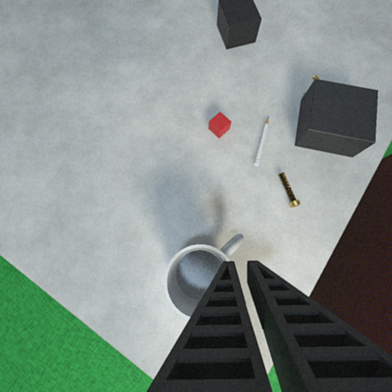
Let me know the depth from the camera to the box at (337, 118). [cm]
35.1
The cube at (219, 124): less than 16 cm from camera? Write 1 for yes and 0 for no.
0
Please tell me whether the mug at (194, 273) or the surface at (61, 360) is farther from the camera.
surface at (61, 360)
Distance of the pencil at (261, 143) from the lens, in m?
0.392
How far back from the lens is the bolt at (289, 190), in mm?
370
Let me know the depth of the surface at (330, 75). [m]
0.432
